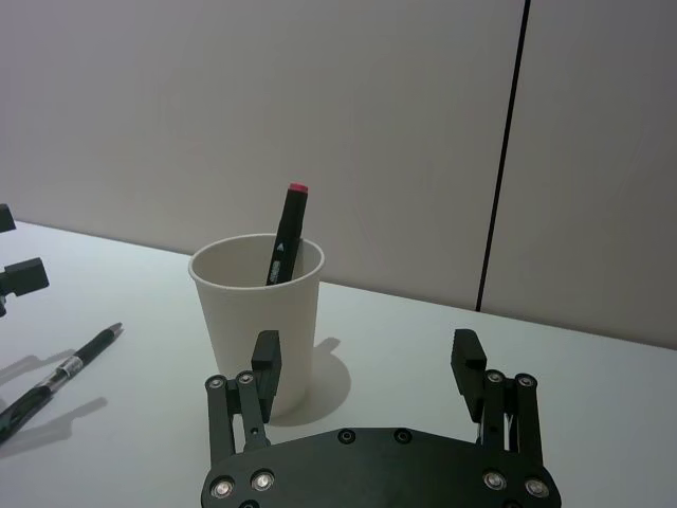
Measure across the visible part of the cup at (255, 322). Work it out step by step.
Real span ~ 7.2 cm
Endpoints: (204, 316), (314, 329)
Span in pixels = sqrt((314 - 204)**2 + (329 - 316)**2) = 111 px
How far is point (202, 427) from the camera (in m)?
0.286
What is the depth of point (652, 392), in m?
0.326
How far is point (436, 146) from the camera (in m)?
0.391
